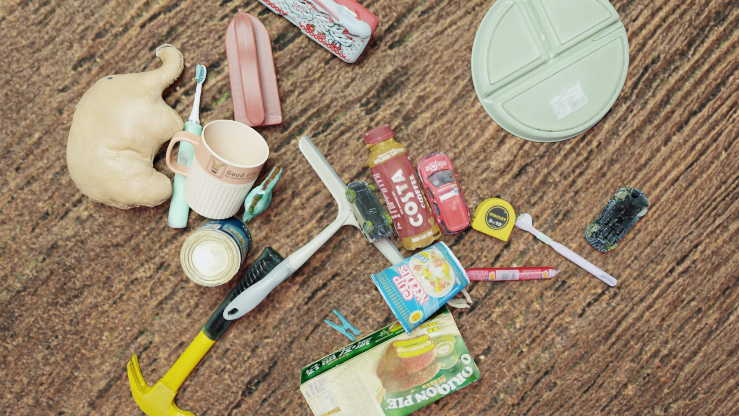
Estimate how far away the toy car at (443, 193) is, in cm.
75.1
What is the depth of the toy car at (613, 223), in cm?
78.2
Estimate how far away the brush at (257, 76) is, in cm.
69.3
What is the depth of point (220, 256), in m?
0.665
